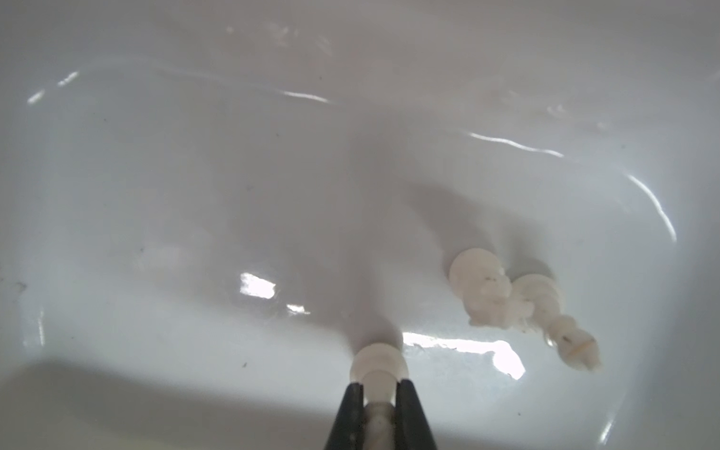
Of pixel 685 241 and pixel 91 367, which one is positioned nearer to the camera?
pixel 685 241

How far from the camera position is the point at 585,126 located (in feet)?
0.322

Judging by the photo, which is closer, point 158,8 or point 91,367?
point 158,8

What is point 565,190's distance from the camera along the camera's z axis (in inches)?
3.94

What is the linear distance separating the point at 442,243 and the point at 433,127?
0.036 m

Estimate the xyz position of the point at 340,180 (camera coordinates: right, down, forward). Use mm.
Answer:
(-6, -14, 104)

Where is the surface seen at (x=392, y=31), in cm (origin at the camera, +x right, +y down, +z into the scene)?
(1.0, -5.5, 9.5)

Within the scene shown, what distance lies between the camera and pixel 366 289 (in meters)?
0.112

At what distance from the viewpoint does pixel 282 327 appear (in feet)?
0.385

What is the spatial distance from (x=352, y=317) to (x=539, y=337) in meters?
0.069

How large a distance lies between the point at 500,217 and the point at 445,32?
0.057 metres

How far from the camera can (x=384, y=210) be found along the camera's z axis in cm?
10.5

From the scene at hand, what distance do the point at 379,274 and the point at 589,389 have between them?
3.62 inches

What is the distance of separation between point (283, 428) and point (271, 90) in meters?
0.115

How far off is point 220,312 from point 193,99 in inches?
2.62

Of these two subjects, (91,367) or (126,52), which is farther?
(91,367)

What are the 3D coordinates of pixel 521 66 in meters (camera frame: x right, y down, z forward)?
(0.050, -0.046, 0.096)

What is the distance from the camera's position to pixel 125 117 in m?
0.102

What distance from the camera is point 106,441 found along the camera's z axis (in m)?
0.128

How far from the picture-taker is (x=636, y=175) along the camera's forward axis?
0.097 m

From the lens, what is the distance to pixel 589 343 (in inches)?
3.16
